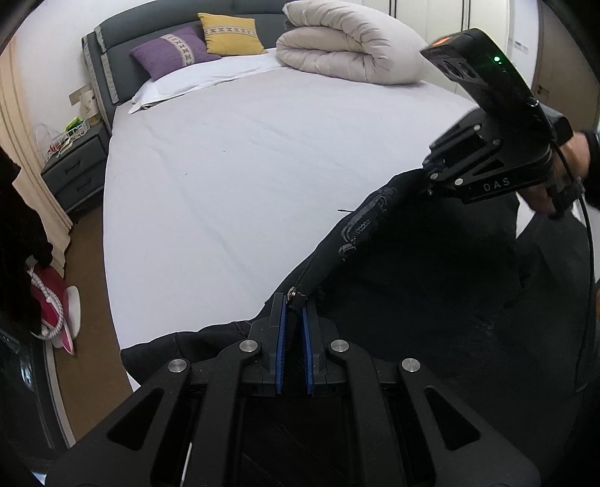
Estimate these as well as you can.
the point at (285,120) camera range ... 39.1 cm
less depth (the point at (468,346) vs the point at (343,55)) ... the point at (468,346)
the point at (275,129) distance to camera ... 36.1 cm
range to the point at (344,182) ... 25.1 cm
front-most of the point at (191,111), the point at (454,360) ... the point at (454,360)
